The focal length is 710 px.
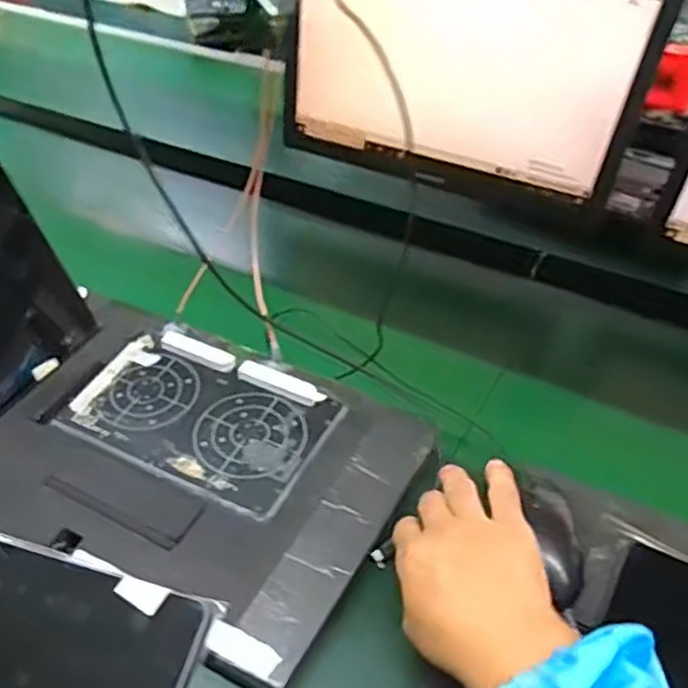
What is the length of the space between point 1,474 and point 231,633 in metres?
0.229

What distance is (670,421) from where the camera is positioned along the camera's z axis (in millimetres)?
773

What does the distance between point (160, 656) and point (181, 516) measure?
0.223 m

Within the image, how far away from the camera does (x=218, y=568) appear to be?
1.565ft

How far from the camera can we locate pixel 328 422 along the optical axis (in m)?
0.581

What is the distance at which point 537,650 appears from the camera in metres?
0.349

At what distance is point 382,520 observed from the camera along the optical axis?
0.515 m

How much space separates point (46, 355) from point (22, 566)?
31.5 cm

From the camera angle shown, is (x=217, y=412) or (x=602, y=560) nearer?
(x=602, y=560)

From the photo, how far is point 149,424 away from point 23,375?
4.87 inches

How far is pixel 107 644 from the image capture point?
11.63 inches

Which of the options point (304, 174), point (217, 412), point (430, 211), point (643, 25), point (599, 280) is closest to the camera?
point (217, 412)

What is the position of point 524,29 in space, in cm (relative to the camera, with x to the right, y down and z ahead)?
(15.5, -26.9, 73.4)

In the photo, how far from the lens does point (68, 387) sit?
1.954ft

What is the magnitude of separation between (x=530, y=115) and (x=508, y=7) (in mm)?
93

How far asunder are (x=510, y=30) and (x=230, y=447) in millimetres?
465

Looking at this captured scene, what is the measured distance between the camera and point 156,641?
292 mm

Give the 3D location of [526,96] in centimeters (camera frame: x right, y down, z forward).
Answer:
(16.6, -22.0, 75.9)

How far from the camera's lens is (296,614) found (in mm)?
454

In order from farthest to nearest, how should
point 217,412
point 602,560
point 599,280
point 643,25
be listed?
point 599,280 → point 643,25 → point 217,412 → point 602,560

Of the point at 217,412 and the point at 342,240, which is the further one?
the point at 342,240

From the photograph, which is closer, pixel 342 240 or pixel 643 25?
pixel 643 25

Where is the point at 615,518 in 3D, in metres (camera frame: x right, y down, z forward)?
(0.196, 0.133, 0.530)
